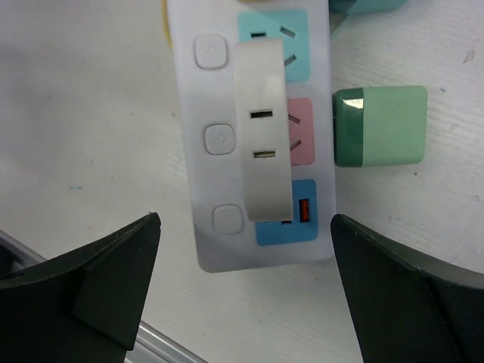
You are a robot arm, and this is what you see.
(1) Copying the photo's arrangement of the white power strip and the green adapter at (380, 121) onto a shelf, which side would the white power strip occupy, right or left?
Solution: Left.
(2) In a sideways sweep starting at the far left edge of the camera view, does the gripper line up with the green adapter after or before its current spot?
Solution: After.
